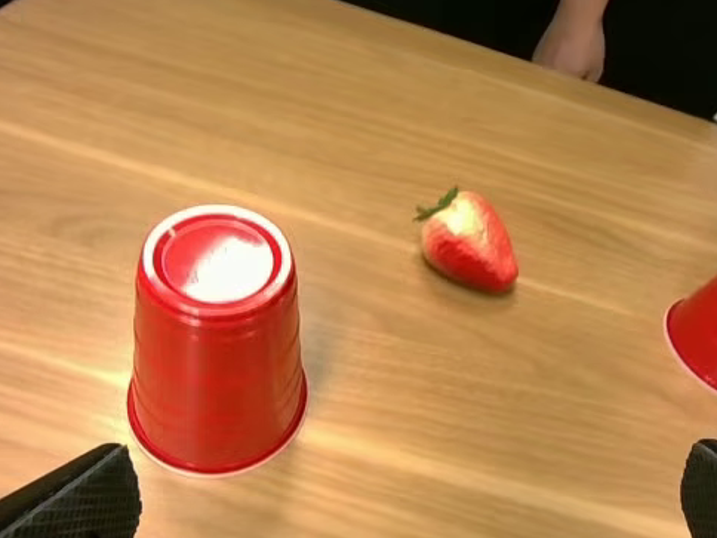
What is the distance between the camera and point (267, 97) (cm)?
approximately 51.7cm
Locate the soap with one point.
I don't see the soap anywhere in the frame.
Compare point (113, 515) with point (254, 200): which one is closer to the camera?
point (113, 515)
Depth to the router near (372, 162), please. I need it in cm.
This image doesn't seem to have a router in it.
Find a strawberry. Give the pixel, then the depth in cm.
(470, 242), 38.4cm
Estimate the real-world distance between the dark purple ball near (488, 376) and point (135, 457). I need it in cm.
This image doesn't seem to have a dark purple ball in it.
